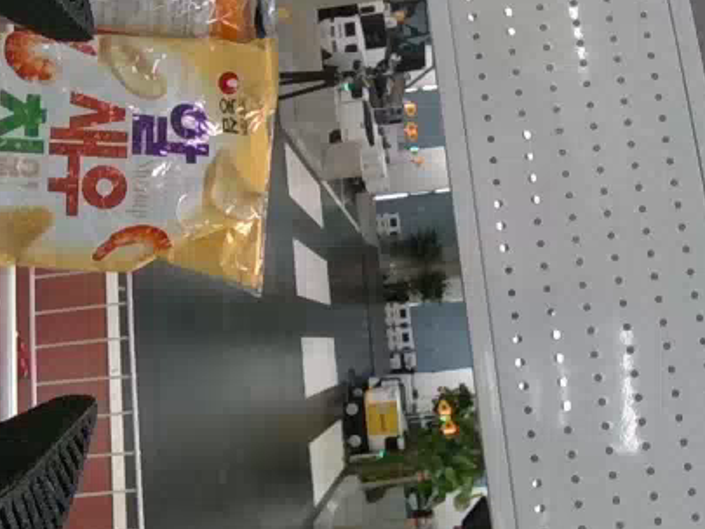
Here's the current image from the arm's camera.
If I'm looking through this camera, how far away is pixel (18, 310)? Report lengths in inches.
~20.8 inches
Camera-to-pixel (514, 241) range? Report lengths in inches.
~18.8 inches
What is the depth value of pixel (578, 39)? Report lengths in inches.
~19.2 inches
